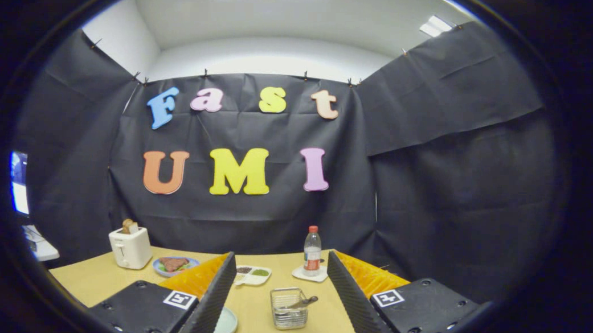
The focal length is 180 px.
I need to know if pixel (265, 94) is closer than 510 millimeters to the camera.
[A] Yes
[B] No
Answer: [B] No
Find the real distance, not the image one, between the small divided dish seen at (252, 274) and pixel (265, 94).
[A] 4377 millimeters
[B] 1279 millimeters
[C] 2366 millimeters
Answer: [B] 1279 millimeters
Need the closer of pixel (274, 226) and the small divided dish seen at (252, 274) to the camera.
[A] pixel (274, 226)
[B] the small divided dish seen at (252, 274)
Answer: [B] the small divided dish seen at (252, 274)
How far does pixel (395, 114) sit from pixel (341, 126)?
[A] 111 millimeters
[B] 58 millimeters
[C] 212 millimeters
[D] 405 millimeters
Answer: [D] 405 millimeters
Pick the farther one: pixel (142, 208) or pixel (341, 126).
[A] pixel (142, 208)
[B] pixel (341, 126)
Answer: [B] pixel (341, 126)
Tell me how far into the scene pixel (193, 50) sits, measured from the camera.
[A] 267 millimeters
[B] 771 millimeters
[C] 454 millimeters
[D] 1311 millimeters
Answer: [D] 1311 millimeters
